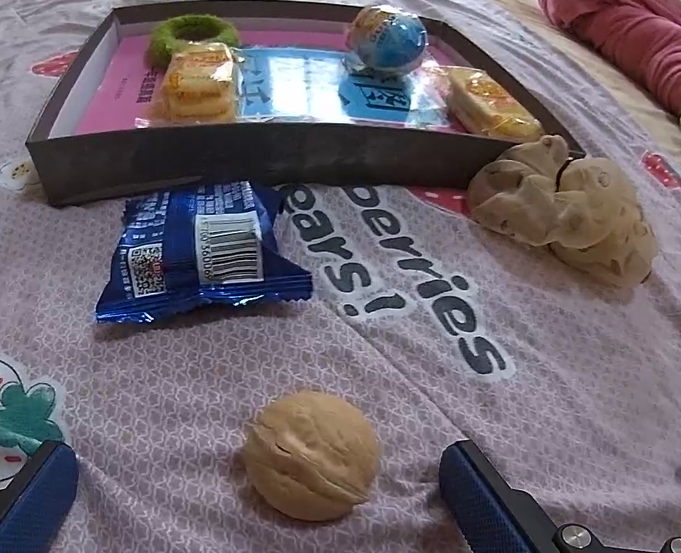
Depth to the spot at pixel (280, 302), please.
A. 32.6 centimeters
B. 14.9 centimeters
=> B
Quick one: the spot at pixel (497, 17) nearer the lens than the spot at pixel (557, 489)?
A. Yes
B. No
=> B
Find the distance between the spot at pixel (430, 93) and the camera.
A. 29.9 centimeters
B. 9.0 centimeters
C. 16.4 centimeters
D. 54.6 centimeters
=> A
Which has the larger distance to the camera, the spot at pixel (564, 264) or the spot at pixel (350, 72)?
A. the spot at pixel (564, 264)
B. the spot at pixel (350, 72)
=> B
How far is the spot at pixel (63, 190) from me, looking through this camera?
A. 8.4 centimeters
B. 16.9 centimeters
=> B
I want to know how far the spot at pixel (557, 489) is from the spot at pixel (280, 302).
A. 11.3 centimeters
B. 23.7 centimeters
=> A
